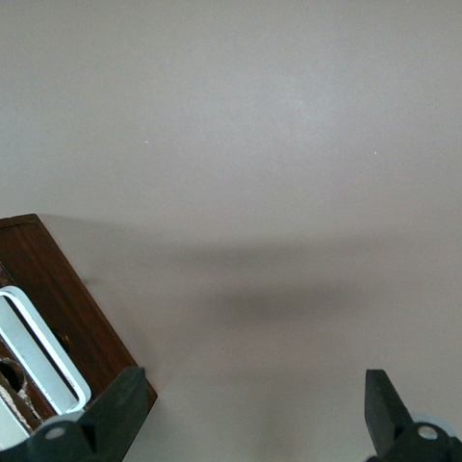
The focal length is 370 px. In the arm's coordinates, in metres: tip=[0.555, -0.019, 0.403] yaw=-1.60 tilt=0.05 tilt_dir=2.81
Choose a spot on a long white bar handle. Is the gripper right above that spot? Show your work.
Long white bar handle: at (34, 347)
Spot straight below the gripper: (275, 212)
Gap right in the image: about -0.280 m
Gap up in the image: about -0.132 m
Image right, in the arm's axes = (cos(yaw), sin(yaw)) = (cos(-1.60), sin(-1.60)) = (-0.029, -1.000)
Image up, in the arm's axes = (-sin(yaw), cos(yaw)) = (1.000, -0.029)
Move = gap right * image right + gap up * image up = -0.280 * (-0.029, -1.000) + (-0.132) * (1.000, -0.029) = (-0.124, 0.284) m
New position = tip + move = (0.555, -0.019) + (-0.124, 0.284) = (0.431, 0.265) m
Distance to move = sqrt((-0.124)^2 + 0.284^2) = 0.310 m
Lined up (within 0.02 m)? 0.310 >= 0.02, so no
